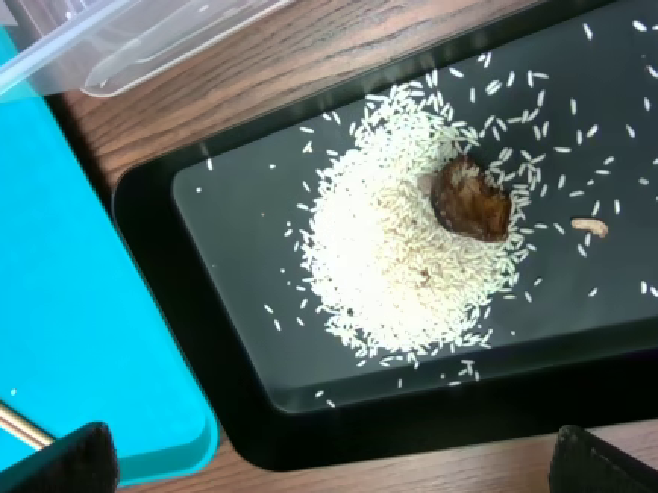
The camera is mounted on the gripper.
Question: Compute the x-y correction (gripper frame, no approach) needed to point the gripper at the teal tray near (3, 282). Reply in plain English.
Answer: The sideways and vertical offset from the gripper's axis to the teal tray near (3, 282) is 218 mm to the left and 70 mm down.

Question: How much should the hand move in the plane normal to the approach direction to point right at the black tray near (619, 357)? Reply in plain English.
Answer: The gripper should go 150 mm to the right and 76 mm down.

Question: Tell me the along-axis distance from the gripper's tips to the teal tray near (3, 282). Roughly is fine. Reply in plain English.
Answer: About 218 mm, forward only.

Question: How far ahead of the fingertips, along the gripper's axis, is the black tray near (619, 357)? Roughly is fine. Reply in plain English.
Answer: 143 mm along the approach axis.

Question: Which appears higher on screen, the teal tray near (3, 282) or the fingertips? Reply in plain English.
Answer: In the photo, the teal tray near (3, 282) appears higher than the fingertips.

